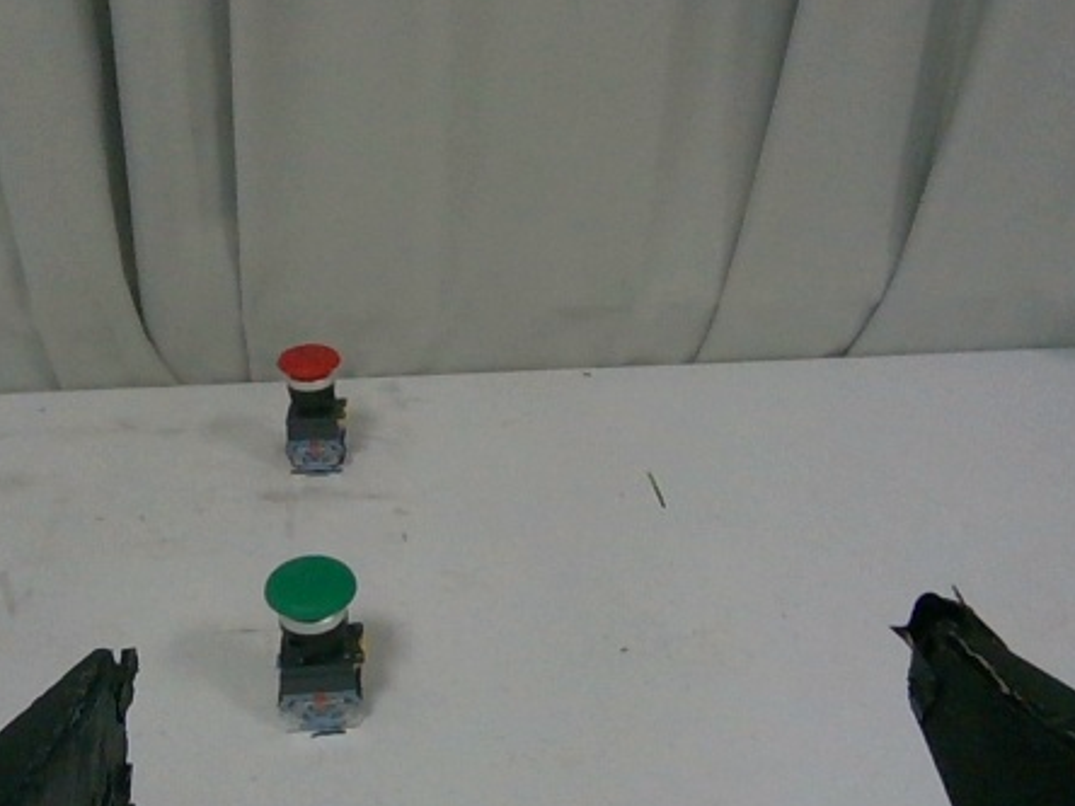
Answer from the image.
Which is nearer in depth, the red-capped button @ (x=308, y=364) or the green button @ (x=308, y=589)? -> the green button
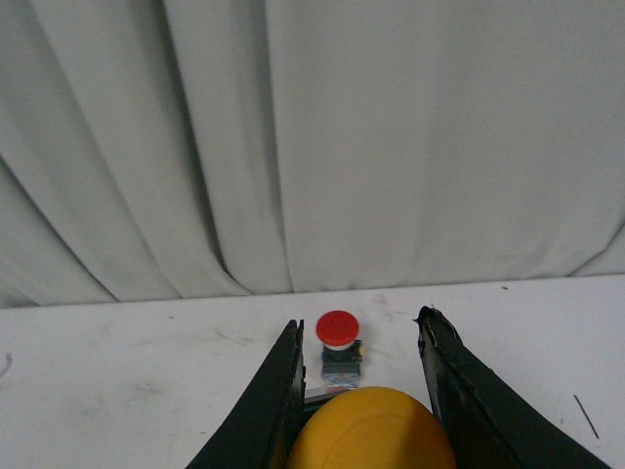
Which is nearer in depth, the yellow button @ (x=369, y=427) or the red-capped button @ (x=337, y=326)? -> the yellow button
